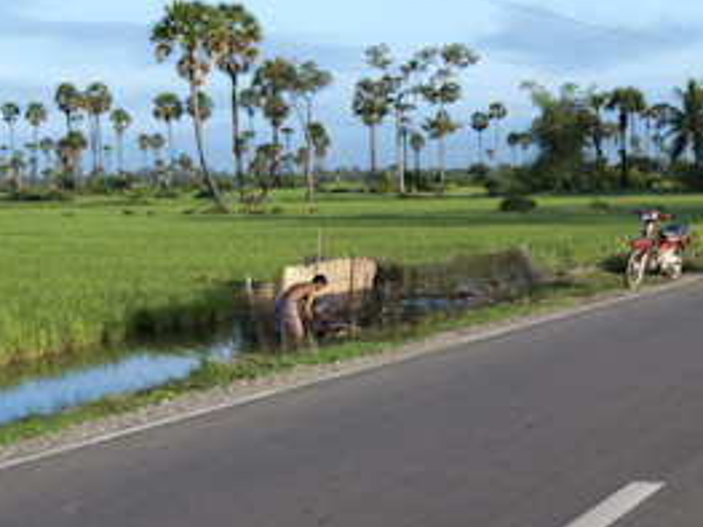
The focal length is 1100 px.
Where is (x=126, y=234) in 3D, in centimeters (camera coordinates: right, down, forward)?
(-719, -98, 3679)

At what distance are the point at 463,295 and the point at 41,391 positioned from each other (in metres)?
8.05

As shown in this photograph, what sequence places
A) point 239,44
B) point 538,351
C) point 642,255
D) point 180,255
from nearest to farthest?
point 538,351 → point 642,255 → point 180,255 → point 239,44

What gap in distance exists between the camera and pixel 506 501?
17.7 feet

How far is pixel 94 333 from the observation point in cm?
1545

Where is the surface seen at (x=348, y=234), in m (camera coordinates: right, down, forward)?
(-0.03, -0.88, 32.71)

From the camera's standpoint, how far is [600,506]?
519cm

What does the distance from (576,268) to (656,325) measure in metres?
9.05

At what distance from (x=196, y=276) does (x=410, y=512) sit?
15684mm

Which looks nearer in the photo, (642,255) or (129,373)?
(129,373)

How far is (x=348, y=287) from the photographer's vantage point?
52.0 ft

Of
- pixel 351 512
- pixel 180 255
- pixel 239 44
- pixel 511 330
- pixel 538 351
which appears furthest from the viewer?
pixel 239 44

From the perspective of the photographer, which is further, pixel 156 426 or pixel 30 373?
pixel 30 373

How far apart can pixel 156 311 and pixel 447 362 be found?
7690 millimetres

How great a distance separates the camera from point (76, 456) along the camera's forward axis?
7.16m

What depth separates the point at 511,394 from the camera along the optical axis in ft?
27.0

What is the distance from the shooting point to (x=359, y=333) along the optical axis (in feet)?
47.1

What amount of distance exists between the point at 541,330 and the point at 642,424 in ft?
16.8

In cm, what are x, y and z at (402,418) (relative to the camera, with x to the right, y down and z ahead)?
(36, 106, 761)

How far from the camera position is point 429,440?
688 cm

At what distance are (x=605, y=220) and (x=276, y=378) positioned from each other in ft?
97.0

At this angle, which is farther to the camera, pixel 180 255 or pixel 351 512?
pixel 180 255

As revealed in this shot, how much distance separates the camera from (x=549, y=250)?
78.2 ft
